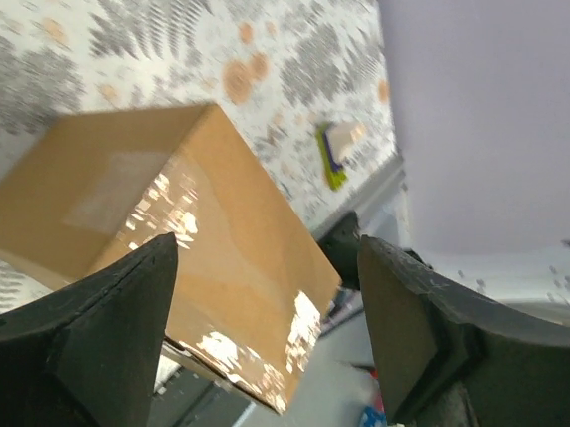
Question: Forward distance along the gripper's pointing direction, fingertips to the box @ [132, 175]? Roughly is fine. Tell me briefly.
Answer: Approx. 6 centimeters.

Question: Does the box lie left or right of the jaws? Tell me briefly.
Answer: Going by the photo, left.

